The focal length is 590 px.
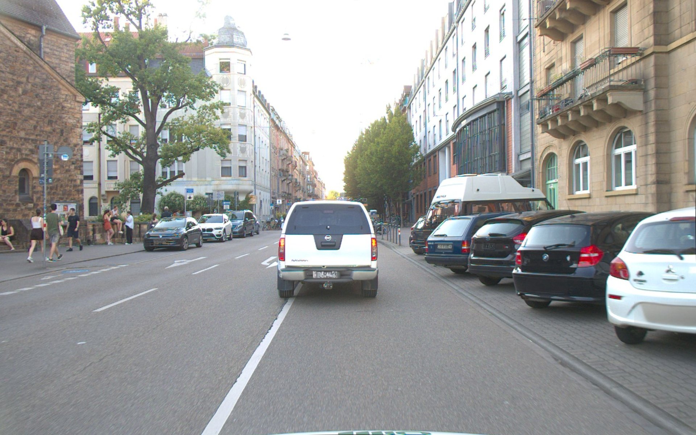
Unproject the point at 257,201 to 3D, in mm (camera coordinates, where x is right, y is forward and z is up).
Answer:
(-10588, 64673, 1372)

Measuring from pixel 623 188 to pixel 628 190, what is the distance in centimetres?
43

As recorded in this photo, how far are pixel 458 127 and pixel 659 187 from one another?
82.5 ft

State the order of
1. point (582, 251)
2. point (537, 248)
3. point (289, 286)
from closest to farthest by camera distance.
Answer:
point (582, 251) → point (537, 248) → point (289, 286)

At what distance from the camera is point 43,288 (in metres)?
12.8

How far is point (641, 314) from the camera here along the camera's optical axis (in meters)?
6.21

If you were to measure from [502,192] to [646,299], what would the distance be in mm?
11406

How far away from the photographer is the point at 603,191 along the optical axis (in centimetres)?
1973

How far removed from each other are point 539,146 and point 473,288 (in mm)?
16915

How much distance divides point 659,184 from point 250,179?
51.6 metres

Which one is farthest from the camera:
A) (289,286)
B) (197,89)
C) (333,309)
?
(197,89)

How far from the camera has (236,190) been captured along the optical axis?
62.7 metres

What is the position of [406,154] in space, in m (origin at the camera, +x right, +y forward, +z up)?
(5.11, 56.43, 5.44)

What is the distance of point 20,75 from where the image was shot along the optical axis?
2546cm

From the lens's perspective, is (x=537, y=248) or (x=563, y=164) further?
(x=563, y=164)

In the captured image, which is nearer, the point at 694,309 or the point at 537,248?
the point at 694,309

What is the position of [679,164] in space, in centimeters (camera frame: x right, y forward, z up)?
(885, 1590, 129)

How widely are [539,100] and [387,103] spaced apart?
144ft

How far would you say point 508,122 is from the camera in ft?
106

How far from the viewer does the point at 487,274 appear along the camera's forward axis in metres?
12.0

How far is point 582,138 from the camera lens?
21.5 m

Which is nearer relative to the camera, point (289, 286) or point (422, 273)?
point (289, 286)

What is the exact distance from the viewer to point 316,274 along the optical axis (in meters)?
9.57
